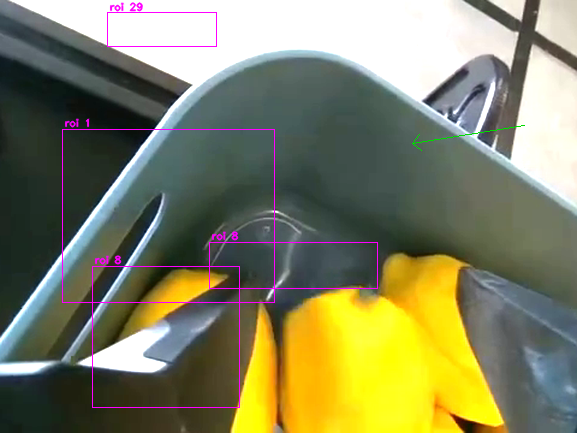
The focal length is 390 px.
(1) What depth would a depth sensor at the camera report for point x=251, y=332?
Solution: 0.098m
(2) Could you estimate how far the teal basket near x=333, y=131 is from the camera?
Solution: 0.116m
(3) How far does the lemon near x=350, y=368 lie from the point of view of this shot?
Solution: 0.106m
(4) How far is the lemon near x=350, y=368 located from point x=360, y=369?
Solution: 0.003m
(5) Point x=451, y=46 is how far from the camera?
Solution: 1.301m
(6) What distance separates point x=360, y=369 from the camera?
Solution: 0.106m
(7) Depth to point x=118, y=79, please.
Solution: 0.142m
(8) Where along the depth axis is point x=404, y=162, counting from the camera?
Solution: 0.116m
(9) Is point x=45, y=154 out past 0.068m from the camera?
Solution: yes
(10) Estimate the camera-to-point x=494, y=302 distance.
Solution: 0.080m
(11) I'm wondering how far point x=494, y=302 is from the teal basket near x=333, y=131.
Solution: 0.065m
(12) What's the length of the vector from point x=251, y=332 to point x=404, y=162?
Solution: 0.066m
